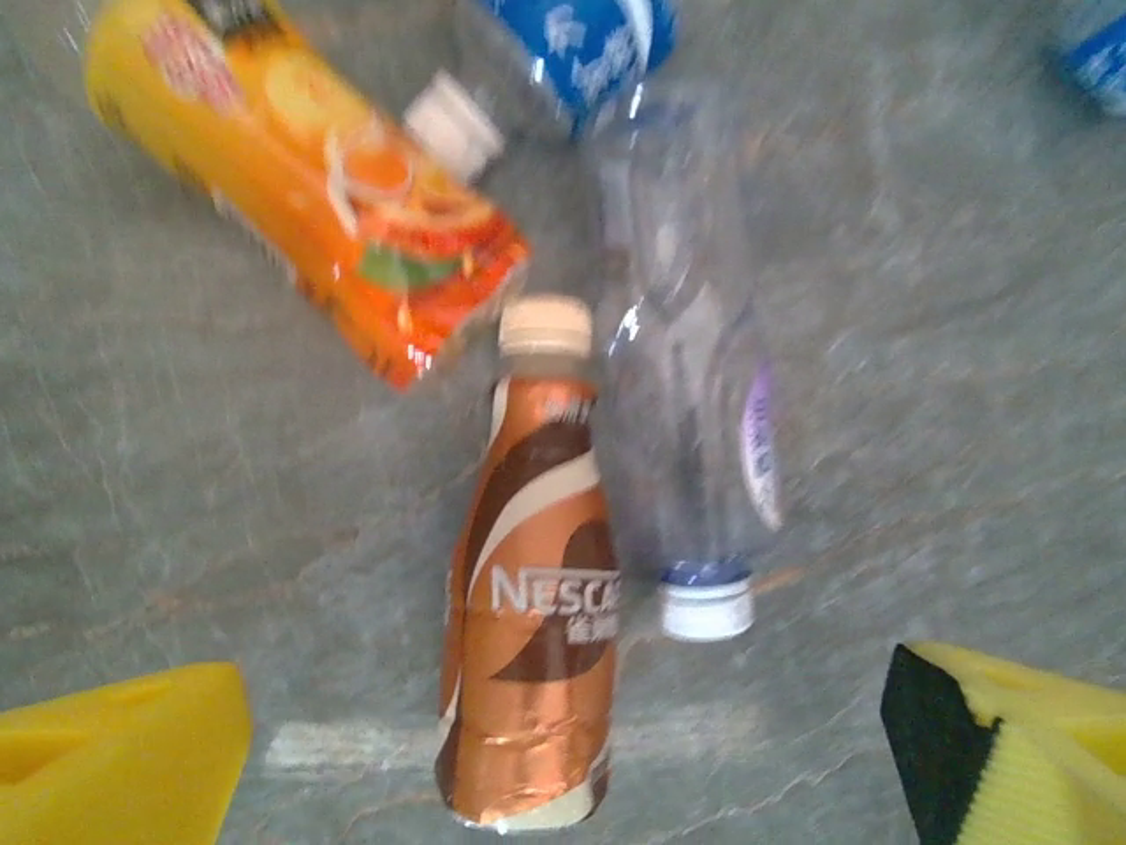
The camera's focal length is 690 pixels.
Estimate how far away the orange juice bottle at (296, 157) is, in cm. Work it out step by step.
Actual size: about 5.0 cm
Opposite edges: (240, 219), (357, 92)
Apparent size = sqrt((357 - 240)^2 + (219 - 92)^2) = 173 px
Depth = focal length * actual size / apparent size = 690 * 5.0 / 173 = 19.9 cm
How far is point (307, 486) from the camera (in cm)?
24.7
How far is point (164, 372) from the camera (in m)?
0.238
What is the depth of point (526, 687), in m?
0.199
